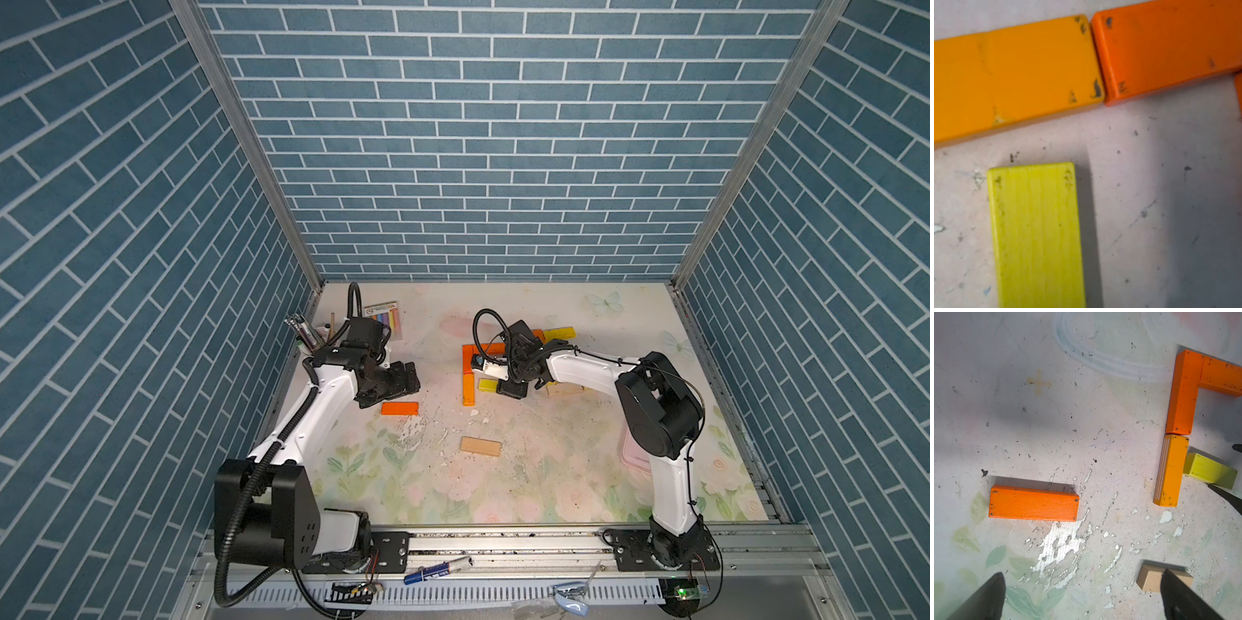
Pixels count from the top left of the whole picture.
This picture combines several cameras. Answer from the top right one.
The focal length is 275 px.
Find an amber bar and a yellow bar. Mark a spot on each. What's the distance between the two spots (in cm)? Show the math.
Amber bar: at (946, 94), depth ≈ 8.5 cm
Yellow bar: at (1039, 255), depth ≈ 8.9 cm
Offset in the image plane ≈ 5.6 cm
Depth offset = 8.9 - 8.5 = 0.4 cm
Straight-line distance = sqrt(offset in the image plane^2 + depth offset^2) = sqrt(5.6^2 + 0.4^2) = 5.6 cm
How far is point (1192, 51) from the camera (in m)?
0.10
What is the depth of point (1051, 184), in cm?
9.0
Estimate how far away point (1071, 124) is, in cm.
10.8
